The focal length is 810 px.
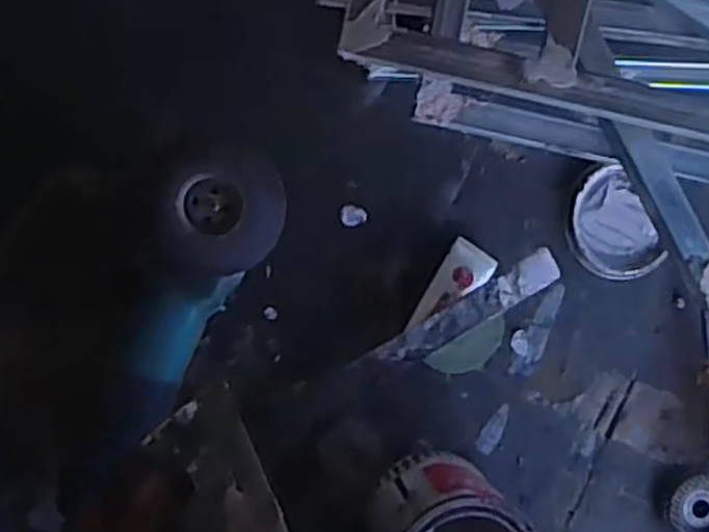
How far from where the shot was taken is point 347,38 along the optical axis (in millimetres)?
458

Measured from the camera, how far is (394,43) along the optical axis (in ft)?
1.498

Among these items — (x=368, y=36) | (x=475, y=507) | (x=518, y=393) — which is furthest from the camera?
(x=518, y=393)

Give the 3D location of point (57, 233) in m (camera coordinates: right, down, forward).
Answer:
(-0.212, -0.023, 0.601)

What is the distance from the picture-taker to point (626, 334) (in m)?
0.661

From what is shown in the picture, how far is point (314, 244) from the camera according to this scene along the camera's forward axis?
63.6cm

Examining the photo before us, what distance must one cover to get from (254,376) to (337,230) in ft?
0.428

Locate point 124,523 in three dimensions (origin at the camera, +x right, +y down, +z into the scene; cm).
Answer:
(-11.0, 12.3, 39.4)

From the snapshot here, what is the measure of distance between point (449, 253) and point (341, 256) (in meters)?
0.085

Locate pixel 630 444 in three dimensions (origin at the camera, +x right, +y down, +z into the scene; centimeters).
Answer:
(23.3, 15.1, 66.5)

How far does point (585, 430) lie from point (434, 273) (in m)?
0.186

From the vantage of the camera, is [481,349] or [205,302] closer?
[205,302]

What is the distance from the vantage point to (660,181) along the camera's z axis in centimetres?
48.4

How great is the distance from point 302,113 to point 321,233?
0.093 m

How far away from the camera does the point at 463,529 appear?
622 millimetres

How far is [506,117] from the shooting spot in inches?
19.71

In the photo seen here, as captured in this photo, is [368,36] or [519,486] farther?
[519,486]

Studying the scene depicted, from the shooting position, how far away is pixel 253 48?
0.642 metres

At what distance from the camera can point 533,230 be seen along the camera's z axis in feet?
2.131

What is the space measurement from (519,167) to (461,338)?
0.145 m

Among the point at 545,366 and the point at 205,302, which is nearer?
the point at 205,302

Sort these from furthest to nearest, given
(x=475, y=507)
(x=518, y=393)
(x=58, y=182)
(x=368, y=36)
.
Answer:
(x=518, y=393) → (x=58, y=182) → (x=475, y=507) → (x=368, y=36)

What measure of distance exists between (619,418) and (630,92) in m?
0.326
